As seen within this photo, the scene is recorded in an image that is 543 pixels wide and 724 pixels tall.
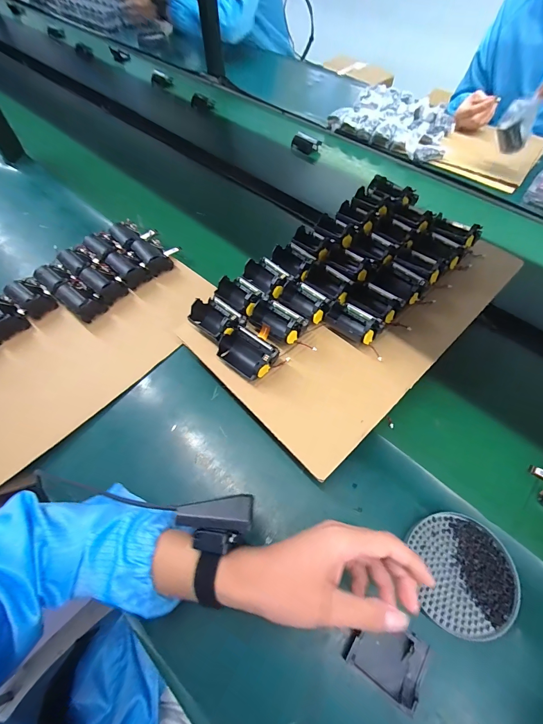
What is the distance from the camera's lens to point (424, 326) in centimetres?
48.2

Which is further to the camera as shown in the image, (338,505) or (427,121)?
(427,121)

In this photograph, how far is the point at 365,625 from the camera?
0.813 feet

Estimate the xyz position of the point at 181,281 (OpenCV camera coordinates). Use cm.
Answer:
(-16.7, -15.0, 60.2)

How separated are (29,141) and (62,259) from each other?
0.390 m

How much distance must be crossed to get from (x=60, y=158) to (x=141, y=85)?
2.047 feet

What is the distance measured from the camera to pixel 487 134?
0.871 metres

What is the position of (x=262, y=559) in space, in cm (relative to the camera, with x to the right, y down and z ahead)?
(-0.8, 16.9, 27.9)

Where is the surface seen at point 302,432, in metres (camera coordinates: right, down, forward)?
(0.039, 0.087, 0.404)

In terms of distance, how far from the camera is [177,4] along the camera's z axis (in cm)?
97.8

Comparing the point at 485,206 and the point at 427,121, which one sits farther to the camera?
the point at 427,121

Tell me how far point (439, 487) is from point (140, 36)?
1672mm

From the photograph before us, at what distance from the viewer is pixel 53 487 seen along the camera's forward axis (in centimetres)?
43.1

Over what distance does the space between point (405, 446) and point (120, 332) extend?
52.7 centimetres

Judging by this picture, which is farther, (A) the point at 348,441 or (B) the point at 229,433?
(B) the point at 229,433

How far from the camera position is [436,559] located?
1.192ft

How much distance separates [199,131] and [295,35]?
0.590 meters

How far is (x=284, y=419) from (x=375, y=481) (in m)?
0.141

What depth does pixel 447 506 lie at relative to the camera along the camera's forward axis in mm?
391

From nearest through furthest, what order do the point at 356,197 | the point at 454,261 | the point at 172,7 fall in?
the point at 454,261
the point at 356,197
the point at 172,7

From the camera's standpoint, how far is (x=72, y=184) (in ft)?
2.343

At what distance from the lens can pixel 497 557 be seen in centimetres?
35.7

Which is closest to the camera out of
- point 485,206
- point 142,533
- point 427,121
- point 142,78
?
point 142,533
